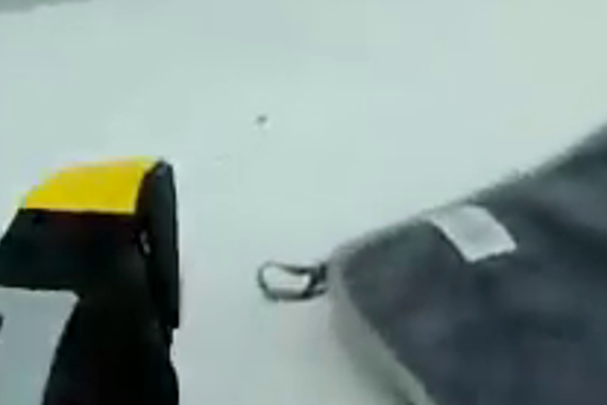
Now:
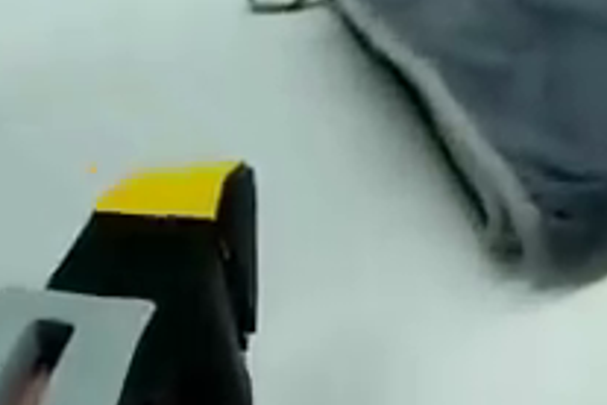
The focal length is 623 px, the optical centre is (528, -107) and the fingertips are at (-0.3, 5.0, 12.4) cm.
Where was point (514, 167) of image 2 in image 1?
out of view
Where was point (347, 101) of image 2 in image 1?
[351, 393]
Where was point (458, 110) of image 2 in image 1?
out of view
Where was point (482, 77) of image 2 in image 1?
[458, 390]
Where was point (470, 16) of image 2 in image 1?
[448, 327]
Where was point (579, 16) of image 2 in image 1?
[544, 320]
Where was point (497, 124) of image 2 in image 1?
out of view
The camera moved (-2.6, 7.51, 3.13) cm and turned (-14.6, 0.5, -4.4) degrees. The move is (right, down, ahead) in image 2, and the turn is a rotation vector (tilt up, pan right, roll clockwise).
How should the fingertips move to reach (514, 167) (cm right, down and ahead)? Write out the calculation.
Same point in image 1: out of view, so can't triangulate
Estimated depth: about 15.2 cm
Right of the camera: about -0.4 cm
Down from the camera: about 7.2 cm
Offset = (right, down, depth) - fingertips = (-0.4, 7.2, 15.2) - (-0.3, 5.0, 12.4) = (-0.1, 2.2, 2.8) cm
If I closed now, would that point be between the fingertips? no
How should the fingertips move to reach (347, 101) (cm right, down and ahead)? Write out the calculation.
Same point in image 1: (351, 393)
Lens distortion: too large to triangulate
Estimated depth: about 21.4 cm
Right of the camera: about -6.7 cm
Down from the camera: about 7.7 cm
Offset = (right, down, depth) - fingertips = (-6.7, 7.7, 21.4) - (-0.3, 5.0, 12.4) = (-6.4, 2.7, 9.0) cm
If I closed now, would that point be between the fingertips? no
